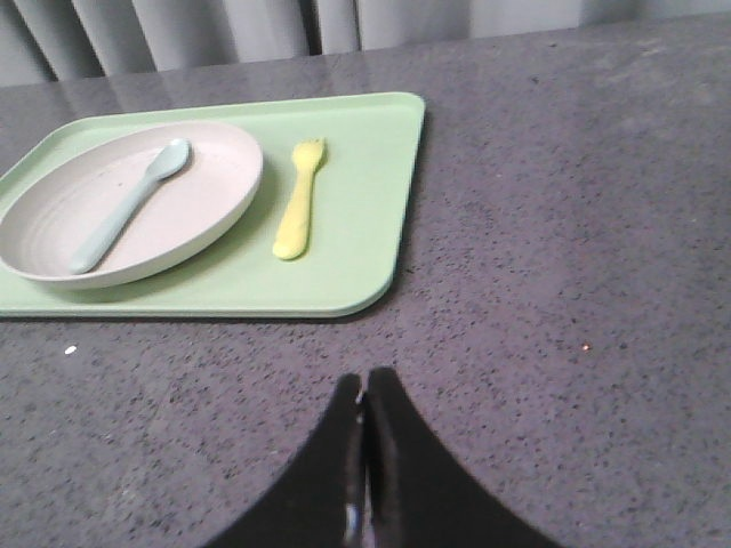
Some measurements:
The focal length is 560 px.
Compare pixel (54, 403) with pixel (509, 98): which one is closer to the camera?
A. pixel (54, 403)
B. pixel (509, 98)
A
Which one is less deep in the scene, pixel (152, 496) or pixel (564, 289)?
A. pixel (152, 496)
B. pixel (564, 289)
A
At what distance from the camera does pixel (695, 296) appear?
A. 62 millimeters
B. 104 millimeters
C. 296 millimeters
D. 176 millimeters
C
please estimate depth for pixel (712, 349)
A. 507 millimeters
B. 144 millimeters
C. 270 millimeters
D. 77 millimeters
C
